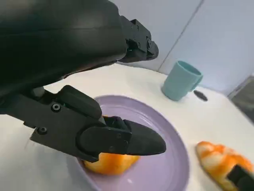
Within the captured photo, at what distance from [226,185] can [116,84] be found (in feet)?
1.056

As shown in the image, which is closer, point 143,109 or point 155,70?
point 143,109

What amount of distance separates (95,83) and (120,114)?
0.402 ft

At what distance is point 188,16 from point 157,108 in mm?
298

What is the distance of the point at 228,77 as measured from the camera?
2.257ft

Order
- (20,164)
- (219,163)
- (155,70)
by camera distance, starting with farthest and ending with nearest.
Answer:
1. (155,70)
2. (219,163)
3. (20,164)

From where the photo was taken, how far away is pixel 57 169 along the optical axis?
0.200 m

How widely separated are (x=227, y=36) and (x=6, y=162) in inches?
26.19

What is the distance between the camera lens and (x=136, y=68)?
569mm

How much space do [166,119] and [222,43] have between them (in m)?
0.415

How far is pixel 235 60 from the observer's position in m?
0.618

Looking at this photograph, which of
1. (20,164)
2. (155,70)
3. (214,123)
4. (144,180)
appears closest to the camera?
(20,164)

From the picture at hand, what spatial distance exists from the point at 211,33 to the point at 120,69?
32.9 centimetres

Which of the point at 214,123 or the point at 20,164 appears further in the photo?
the point at 214,123

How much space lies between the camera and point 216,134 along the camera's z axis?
44.6 centimetres

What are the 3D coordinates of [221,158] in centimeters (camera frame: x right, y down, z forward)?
(17.2, 11.7, 29.0)

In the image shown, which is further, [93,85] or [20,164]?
[93,85]

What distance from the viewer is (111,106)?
315mm

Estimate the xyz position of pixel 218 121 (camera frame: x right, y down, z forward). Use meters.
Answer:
(0.300, 0.084, 0.522)

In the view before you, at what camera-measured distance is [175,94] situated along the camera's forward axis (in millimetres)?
485

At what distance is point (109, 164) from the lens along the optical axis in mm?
200

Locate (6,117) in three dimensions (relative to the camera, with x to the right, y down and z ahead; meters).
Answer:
(-0.179, 0.031, 0.226)

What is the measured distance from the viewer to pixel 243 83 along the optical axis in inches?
30.01
